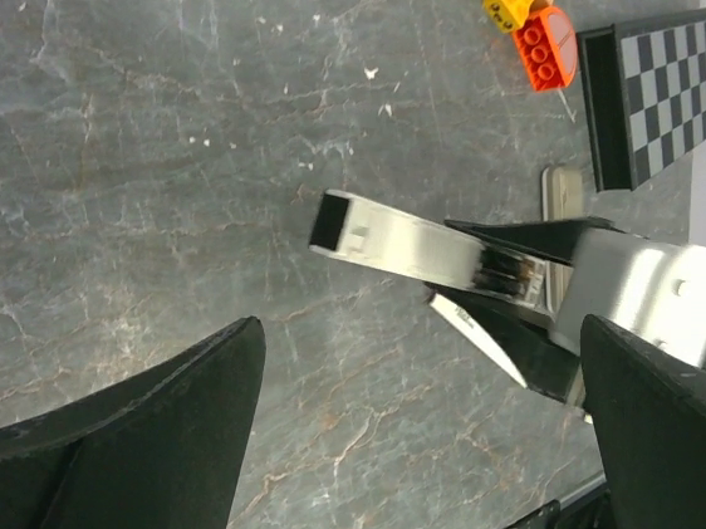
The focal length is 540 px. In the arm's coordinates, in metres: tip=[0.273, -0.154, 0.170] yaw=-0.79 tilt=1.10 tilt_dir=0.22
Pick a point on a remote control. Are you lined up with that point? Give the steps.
Remote control: pixel (415, 244)
Spot straight below the gripper: (183, 294)
Offset right in the image ≈ 0.083 m
Offset up in the image ≈ 0.022 m
Image right, in the arm's axes = (cos(yaw), sin(yaw)) = (cos(-0.79), sin(-0.79)) = (0.704, -0.710)
Image up, in the arm's axes = (-sin(yaw), cos(yaw)) = (0.710, 0.704)
Move = offset right × image right + offset up × image up = 0.083 × (0.704, -0.710) + 0.022 × (0.710, 0.704) = (0.074, -0.043) m
Goal = tip + move = (0.273, -0.154) + (0.074, -0.043) = (0.347, -0.197) m
Distance to move = √(0.074² + (-0.043)²) = 0.086 m
Lined up (within 0.02 m)? 0.086 ≥ 0.02, so no
